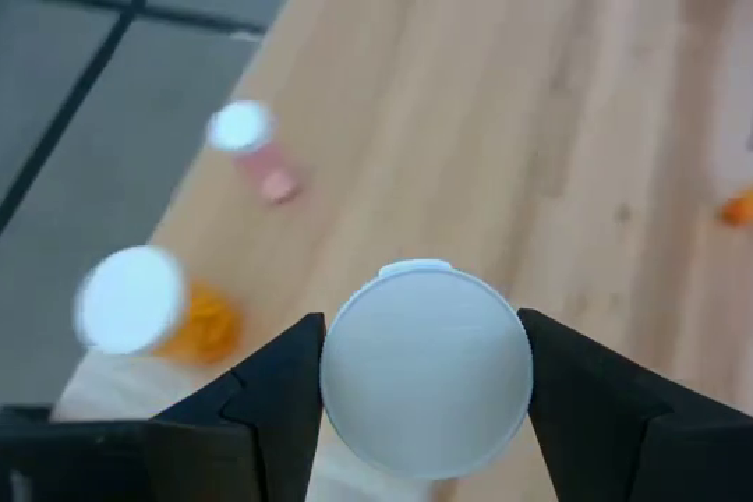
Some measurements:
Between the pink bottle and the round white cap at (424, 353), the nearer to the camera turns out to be the round white cap.
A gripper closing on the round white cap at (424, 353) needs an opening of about 0.045 m.
